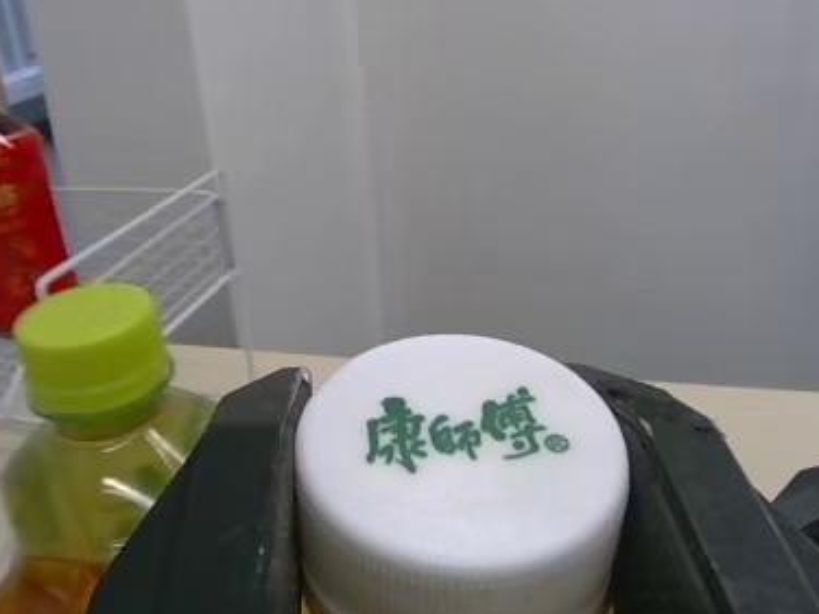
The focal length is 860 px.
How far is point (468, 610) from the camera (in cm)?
7.0
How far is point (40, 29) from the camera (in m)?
0.755
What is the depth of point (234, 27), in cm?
76.5
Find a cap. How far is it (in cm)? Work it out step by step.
Pixel: (461, 464)
Edge pixels: (300, 514), (621, 514)
Size in pixels = 621 - 300 = 321 px
Physical size ≈ 2.8 cm
Depth = focal length · physical size / size in pixels = 860 · 2.8 / 321 = 7.5 cm
